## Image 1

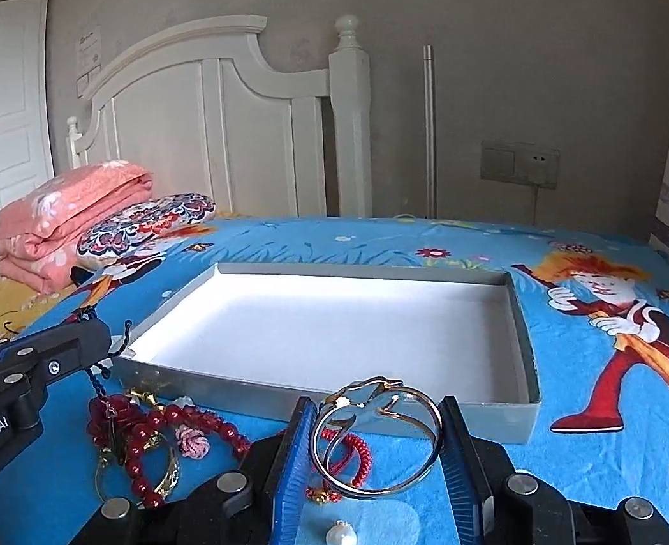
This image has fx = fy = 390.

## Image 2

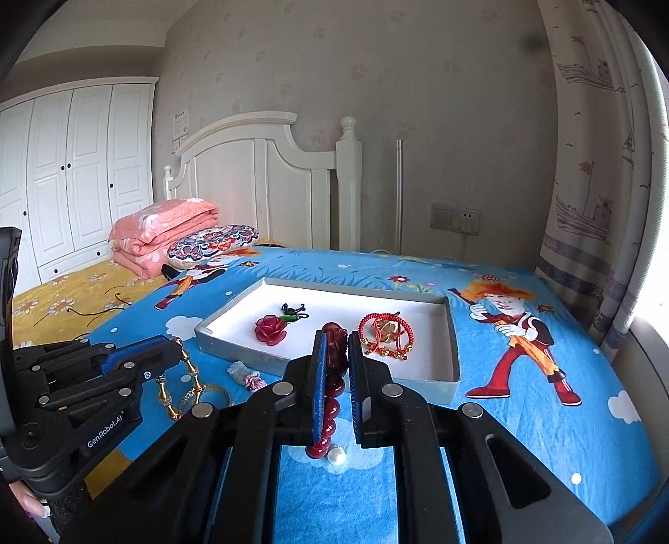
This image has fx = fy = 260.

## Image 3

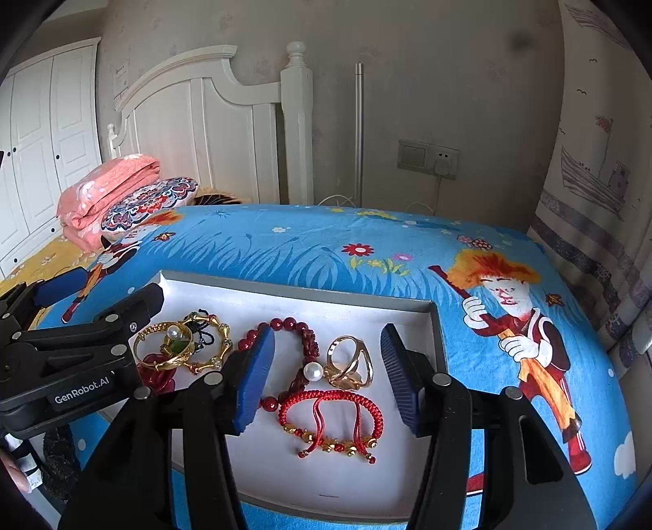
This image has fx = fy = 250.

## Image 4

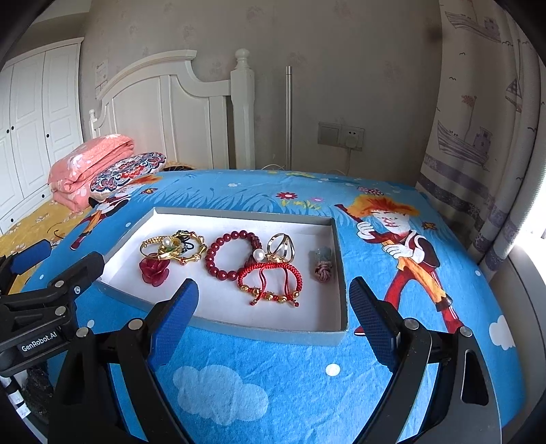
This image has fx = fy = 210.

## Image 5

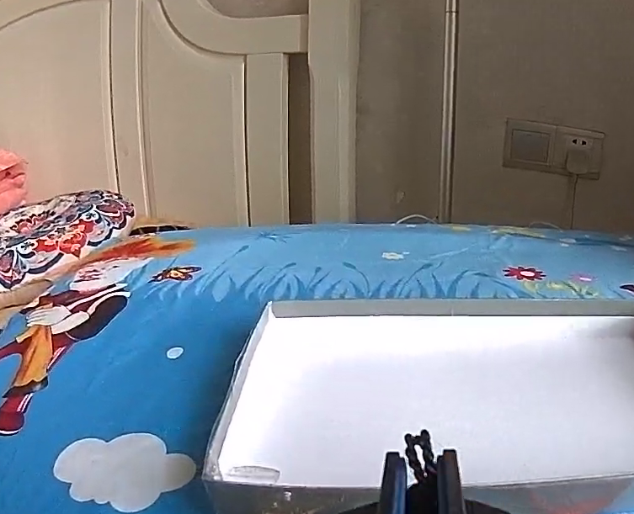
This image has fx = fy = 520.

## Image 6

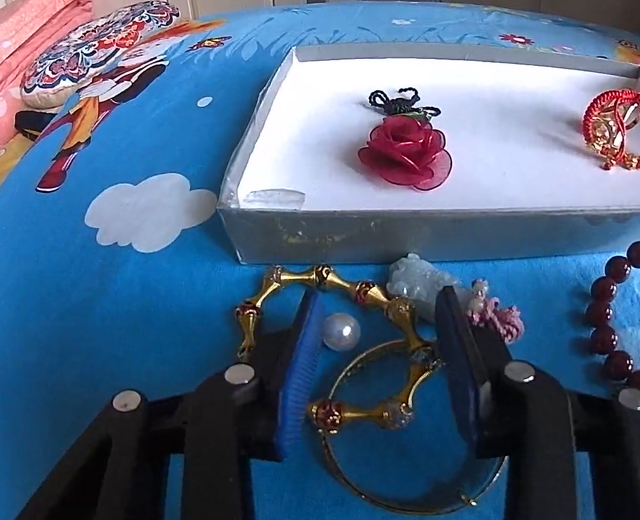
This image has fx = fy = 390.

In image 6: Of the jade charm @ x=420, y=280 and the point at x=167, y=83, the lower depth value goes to the jade charm @ x=420, y=280.
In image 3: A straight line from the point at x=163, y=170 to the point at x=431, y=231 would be 1224 mm long.
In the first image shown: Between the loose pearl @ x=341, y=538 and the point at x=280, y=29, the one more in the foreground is the loose pearl @ x=341, y=538.
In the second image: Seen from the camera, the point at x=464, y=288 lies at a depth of 435 mm.
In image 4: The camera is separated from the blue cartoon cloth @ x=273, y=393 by 130 mm.
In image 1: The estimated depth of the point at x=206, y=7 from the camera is 1001 mm.
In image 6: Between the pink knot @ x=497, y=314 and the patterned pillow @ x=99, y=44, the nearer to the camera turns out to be the pink knot.
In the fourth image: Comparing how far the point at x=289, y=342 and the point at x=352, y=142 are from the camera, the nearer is the point at x=289, y=342.
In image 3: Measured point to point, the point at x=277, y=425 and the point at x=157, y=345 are 140 mm apart.
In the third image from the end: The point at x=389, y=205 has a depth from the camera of 388 mm.
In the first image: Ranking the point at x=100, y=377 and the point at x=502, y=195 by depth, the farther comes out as the point at x=502, y=195.
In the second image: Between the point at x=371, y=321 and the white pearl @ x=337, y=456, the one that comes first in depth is the white pearl @ x=337, y=456.
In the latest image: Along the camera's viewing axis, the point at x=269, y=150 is 195 mm out.
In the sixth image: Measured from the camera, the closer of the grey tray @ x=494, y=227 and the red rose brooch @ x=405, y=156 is the grey tray.
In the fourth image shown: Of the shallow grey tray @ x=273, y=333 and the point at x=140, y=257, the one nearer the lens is the shallow grey tray @ x=273, y=333.
